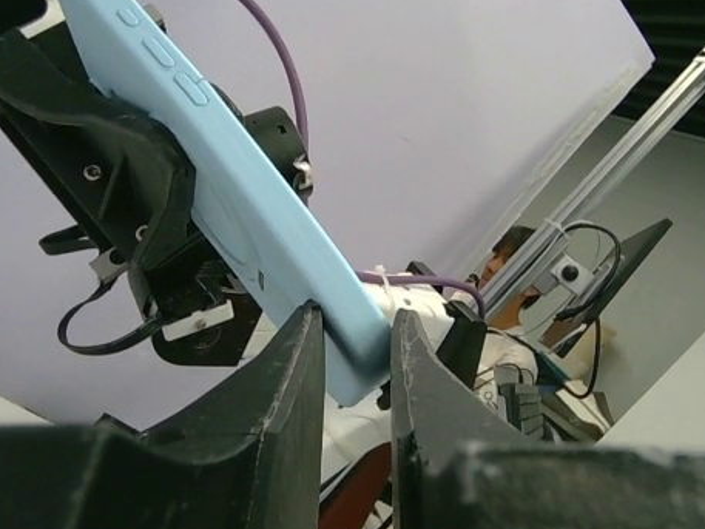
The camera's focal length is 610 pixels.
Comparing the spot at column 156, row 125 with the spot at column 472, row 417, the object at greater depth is the spot at column 156, row 125.
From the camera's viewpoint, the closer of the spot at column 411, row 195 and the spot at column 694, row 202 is the spot at column 411, row 195.
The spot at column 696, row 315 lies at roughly 2.690 m from the camera.
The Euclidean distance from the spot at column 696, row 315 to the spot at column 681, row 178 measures 0.938 m.
